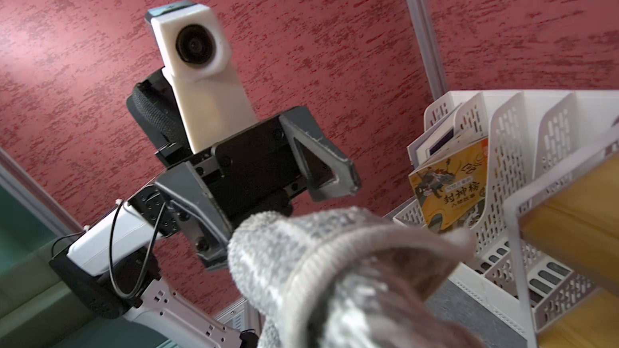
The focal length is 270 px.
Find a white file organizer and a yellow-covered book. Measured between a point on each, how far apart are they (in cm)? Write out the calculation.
White file organizer: at (525, 131), depth ≈ 51.2 cm
Yellow-covered book: at (448, 183), depth ≈ 53.6 cm
Gap in the image plane ≈ 16.4 cm
Depth gap = 53.6 − 51.2 = 2.4 cm
Straight-line distance = √(gap in the image plane² + depth gap²) = √(16.4² + 2.4²) = 16.6 cm
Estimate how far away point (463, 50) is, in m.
0.675
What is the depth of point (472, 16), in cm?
60.5
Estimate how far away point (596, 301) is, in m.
0.300
